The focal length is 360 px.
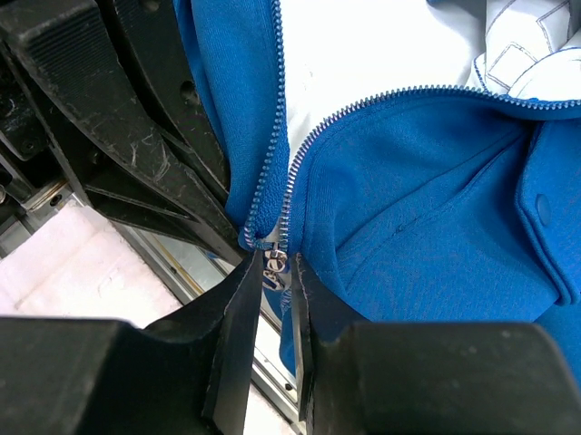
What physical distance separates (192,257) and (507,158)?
0.229m

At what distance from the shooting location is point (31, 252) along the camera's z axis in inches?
11.50

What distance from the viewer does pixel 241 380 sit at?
10.1cm

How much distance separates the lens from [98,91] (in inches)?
3.98

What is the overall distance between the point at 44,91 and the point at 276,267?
9.8 cm

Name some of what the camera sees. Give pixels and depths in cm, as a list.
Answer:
- metal rail [172, 267]: 29.1 cm

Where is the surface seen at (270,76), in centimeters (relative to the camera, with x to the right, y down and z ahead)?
(-0.8, -5.3, 12.9)

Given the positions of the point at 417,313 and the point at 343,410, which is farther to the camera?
the point at 417,313

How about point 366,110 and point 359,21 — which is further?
point 359,21

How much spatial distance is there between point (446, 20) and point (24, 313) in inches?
16.95

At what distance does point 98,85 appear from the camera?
0.101 m

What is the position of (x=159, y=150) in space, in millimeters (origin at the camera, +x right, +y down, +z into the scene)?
(-46, -25, 124)

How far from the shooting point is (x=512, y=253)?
182mm

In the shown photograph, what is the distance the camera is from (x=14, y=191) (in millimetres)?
143

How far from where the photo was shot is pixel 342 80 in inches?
11.81

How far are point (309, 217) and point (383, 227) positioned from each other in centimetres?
4.6

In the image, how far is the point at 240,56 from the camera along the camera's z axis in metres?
0.128

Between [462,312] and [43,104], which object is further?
[462,312]
